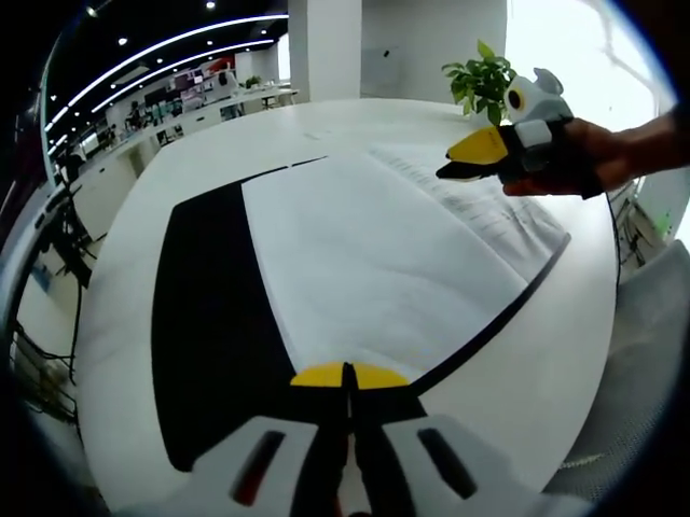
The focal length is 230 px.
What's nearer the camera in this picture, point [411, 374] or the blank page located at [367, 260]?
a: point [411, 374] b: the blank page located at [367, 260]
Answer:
a: point [411, 374]
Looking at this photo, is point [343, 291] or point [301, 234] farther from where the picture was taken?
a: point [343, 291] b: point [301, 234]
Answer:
b: point [301, 234]
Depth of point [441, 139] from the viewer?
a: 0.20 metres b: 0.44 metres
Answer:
b: 0.44 metres
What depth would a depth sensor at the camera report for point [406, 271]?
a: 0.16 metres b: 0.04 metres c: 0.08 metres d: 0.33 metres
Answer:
a: 0.16 metres
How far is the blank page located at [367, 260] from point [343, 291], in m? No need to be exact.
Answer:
0.03 metres
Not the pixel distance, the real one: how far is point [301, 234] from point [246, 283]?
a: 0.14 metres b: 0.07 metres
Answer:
b: 0.07 metres
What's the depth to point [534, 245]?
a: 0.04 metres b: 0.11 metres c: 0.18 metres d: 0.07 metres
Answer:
c: 0.18 metres
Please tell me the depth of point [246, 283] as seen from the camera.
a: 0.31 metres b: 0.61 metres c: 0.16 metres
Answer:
c: 0.16 metres
